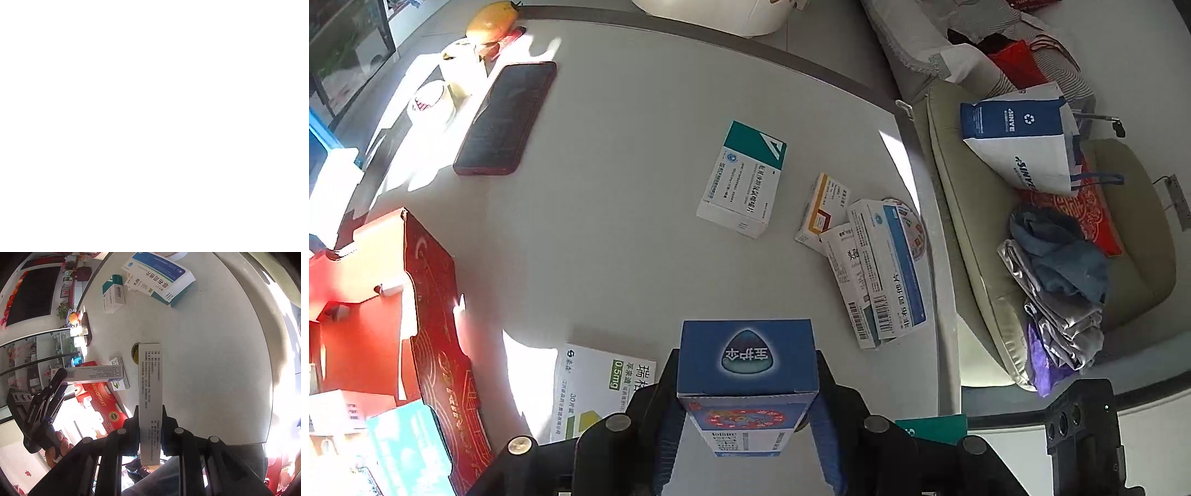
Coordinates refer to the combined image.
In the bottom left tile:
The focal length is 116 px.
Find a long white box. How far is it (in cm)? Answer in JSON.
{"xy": [149, 393], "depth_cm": 7.7}
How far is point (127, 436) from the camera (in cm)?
6.9
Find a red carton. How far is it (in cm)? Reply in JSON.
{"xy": [105, 401], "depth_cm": 35.8}
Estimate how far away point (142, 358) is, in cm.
7.6
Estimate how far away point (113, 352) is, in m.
0.31
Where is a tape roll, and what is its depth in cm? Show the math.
Pixel: (135, 353)
Edges: (134, 362), (136, 342)
Span in pixels = √((136 − 134)² + (362 − 342)²) = 20 px
True span ≈ 4.5 cm
Distance = focal length × true span ÷ span in pixels = 116 × 4.5 ÷ 20 = 26.1 cm
